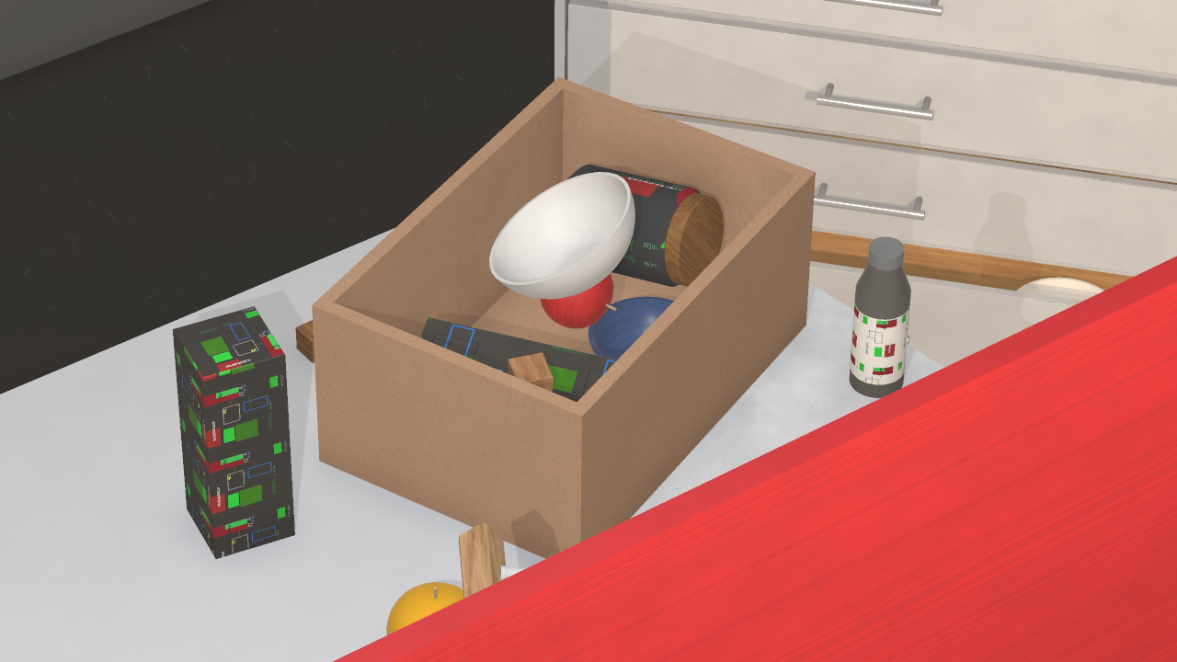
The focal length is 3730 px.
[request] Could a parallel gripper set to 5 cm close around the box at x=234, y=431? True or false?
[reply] false
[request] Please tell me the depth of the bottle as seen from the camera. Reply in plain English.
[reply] Estimated at 317 cm.
